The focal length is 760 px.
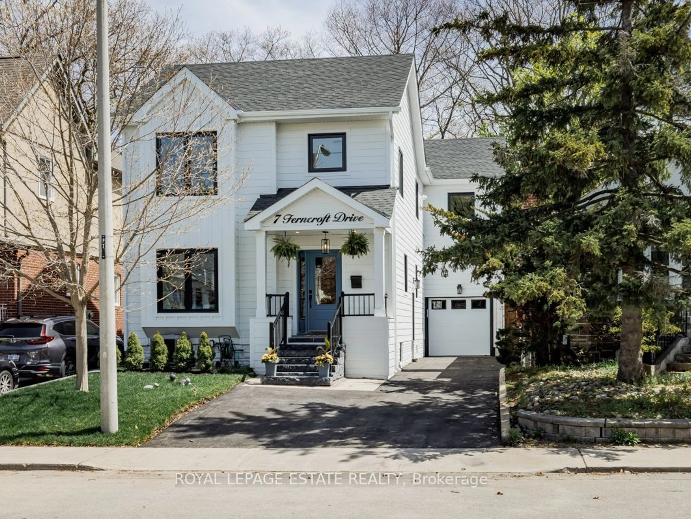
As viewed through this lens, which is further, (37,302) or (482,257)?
(37,302)

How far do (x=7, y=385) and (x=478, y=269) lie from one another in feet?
33.2

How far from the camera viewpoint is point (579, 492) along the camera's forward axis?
26.9 ft

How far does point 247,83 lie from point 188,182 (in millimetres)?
5703

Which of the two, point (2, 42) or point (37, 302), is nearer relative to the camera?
point (2, 42)

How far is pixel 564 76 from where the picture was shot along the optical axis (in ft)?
41.4

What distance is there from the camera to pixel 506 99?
12659 millimetres

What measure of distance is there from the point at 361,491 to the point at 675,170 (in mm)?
14128

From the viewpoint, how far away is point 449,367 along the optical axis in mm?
21089

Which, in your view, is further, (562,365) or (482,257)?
(562,365)

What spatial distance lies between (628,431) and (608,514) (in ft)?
11.7

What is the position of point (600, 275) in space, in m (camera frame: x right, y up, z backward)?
(3.85, -0.23, -11.60)

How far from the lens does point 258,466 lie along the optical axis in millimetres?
10138

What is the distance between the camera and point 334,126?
64.1 feet

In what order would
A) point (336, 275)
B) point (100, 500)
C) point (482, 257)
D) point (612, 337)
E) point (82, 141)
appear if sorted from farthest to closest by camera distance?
point (336, 275)
point (612, 337)
point (82, 141)
point (482, 257)
point (100, 500)

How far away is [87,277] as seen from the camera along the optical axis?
2468 cm

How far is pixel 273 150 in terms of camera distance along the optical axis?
1944cm

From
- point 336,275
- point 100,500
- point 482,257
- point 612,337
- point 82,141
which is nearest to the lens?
point 100,500

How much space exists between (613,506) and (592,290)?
15.3 ft

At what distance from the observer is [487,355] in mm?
25923

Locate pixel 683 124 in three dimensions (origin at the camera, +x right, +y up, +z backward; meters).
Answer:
(5.28, 2.11, -12.05)

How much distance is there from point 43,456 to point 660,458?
832 centimetres

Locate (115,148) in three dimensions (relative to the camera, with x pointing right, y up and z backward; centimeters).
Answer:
(-444, 214, -1465)
